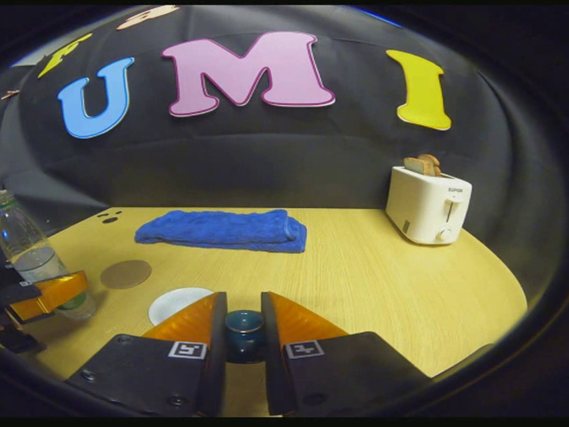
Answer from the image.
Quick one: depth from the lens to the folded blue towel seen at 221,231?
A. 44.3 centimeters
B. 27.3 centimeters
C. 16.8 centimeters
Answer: A. 44.3 centimeters
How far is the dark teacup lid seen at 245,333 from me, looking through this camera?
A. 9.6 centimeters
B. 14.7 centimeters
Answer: A. 9.6 centimeters
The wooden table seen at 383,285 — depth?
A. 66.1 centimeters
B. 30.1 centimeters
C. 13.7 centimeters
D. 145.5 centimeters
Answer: B. 30.1 centimeters
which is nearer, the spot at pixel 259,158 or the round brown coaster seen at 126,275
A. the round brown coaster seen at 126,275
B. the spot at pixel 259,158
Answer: A. the round brown coaster seen at 126,275
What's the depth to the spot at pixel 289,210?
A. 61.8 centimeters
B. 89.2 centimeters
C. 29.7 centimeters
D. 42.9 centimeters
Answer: A. 61.8 centimeters
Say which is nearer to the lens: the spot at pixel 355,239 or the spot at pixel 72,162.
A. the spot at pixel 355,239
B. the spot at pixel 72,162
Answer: A. the spot at pixel 355,239
